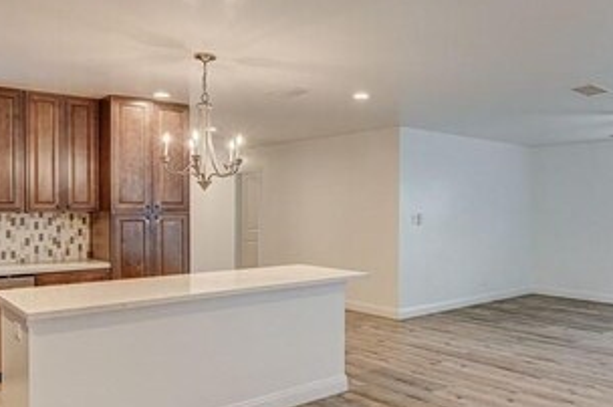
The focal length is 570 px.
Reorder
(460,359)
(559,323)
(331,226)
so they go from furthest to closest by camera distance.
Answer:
(331,226)
(559,323)
(460,359)

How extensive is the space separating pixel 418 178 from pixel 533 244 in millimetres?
3048

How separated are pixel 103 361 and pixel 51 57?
2083 mm

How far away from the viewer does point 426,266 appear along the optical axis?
725 centimetres

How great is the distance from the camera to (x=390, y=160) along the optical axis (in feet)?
22.9

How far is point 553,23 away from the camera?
9.98 ft

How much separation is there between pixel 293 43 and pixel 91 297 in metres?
1.91

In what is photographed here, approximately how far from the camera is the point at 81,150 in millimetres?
5431

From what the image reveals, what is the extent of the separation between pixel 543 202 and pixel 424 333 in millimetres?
3897

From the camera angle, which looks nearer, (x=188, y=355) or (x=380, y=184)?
(x=188, y=355)

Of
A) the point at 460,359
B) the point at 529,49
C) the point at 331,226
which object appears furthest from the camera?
the point at 331,226

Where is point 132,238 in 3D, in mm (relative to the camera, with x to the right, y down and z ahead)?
(-1589, 330, 5463)

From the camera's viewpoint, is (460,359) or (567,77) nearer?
(567,77)

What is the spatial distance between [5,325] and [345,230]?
474cm

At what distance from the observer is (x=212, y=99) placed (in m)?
5.47

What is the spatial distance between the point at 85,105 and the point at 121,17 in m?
2.52

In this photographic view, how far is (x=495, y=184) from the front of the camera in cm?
822

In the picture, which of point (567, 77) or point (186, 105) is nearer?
point (567, 77)

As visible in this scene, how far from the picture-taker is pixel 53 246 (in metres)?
5.63

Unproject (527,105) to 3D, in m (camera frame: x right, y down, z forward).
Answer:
(2.18, -0.96, 5.38)

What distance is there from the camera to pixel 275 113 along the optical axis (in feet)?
20.2

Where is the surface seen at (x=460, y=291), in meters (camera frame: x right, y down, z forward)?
(2.18, 1.22, 7.74)

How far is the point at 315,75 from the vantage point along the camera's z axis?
4.37 m
